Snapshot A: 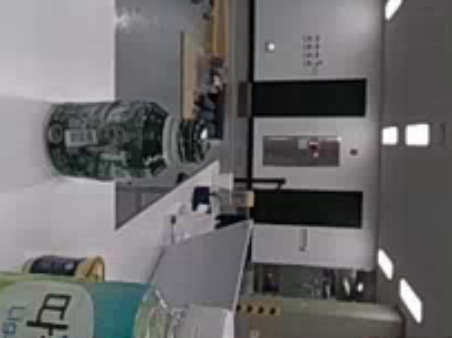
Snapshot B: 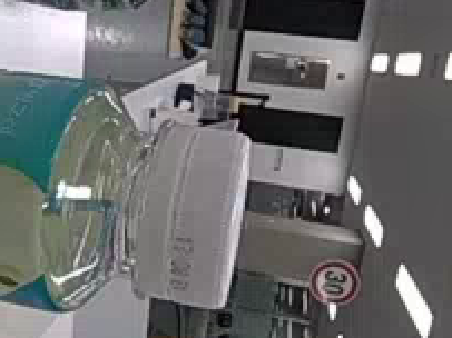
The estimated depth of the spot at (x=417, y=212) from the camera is 5.44 m.
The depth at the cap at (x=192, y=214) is 0.10 m.
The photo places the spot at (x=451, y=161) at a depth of 4.80 m.
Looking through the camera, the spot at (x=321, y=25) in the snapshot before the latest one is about 8.17 m away.
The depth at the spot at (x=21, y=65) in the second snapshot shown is 0.34 m.
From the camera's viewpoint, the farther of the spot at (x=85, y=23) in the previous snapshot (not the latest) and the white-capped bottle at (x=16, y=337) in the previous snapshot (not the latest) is the spot at (x=85, y=23) in the previous snapshot (not the latest).
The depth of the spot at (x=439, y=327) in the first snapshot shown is 5.57 m.
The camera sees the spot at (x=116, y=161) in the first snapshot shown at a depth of 0.40 m.
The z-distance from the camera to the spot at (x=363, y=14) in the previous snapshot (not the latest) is 7.99 m.
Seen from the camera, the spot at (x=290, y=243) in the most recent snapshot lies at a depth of 7.05 m.
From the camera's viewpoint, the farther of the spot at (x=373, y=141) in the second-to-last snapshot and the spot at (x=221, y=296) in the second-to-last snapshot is the spot at (x=373, y=141) in the second-to-last snapshot.
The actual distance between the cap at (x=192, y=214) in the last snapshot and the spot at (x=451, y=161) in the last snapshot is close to 5.15 m.
